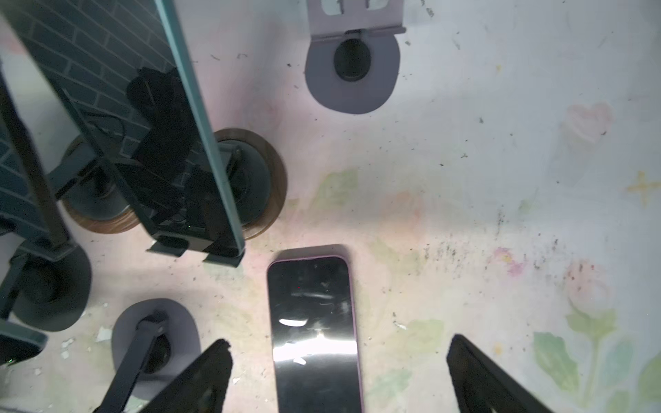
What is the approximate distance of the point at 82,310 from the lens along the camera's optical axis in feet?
0.71

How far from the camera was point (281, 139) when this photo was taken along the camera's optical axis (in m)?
0.21

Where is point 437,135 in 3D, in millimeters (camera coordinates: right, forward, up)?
(88, 204, 66)

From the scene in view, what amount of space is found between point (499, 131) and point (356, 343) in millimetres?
209

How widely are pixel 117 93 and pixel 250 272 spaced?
0.14m

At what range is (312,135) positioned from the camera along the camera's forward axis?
20.9cm

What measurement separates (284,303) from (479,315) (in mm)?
165

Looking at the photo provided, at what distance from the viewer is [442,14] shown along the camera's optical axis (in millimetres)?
207

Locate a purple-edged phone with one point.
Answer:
(314, 322)

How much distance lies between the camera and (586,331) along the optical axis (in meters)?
0.19

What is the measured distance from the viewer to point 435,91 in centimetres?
20.5

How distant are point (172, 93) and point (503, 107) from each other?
24.2 cm

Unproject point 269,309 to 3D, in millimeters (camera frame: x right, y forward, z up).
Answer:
(-56, 197, -74)

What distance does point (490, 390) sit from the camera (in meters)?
0.07

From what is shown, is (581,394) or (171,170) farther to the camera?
(581,394)

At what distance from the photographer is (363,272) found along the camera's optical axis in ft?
0.67

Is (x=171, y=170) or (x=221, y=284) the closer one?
(x=171, y=170)
